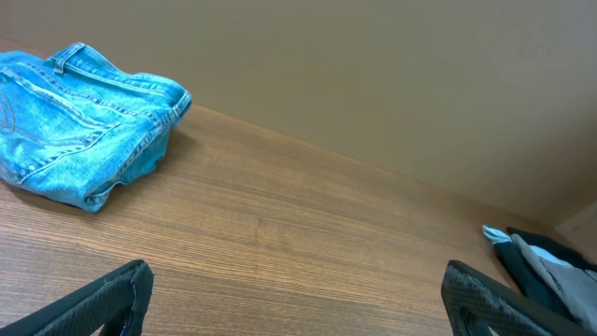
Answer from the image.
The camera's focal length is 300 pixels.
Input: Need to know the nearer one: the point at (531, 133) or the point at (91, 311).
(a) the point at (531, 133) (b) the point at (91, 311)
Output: b
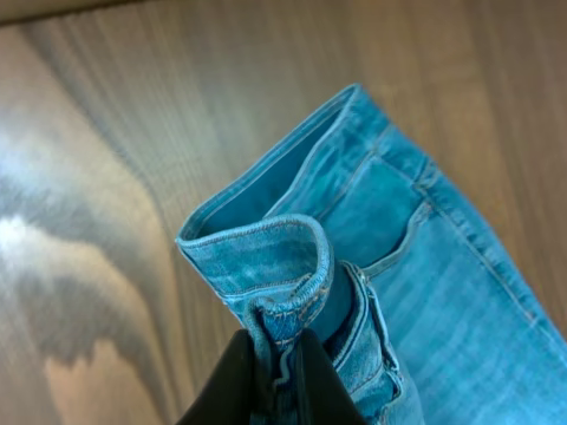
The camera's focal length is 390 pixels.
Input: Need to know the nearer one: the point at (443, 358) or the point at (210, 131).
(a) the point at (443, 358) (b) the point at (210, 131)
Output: b
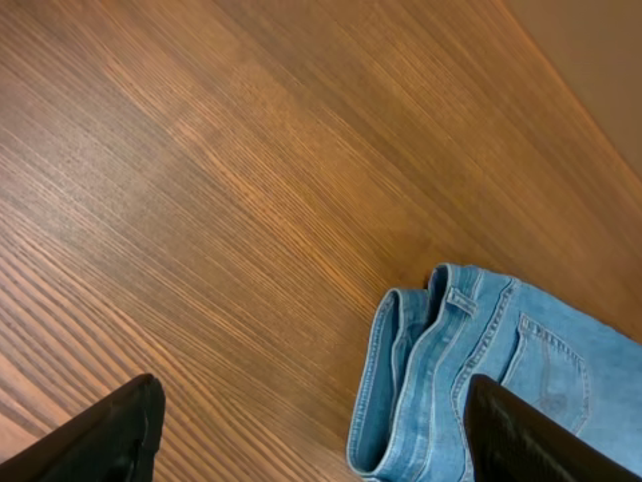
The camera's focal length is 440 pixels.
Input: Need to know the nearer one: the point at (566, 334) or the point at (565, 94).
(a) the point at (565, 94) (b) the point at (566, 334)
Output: b
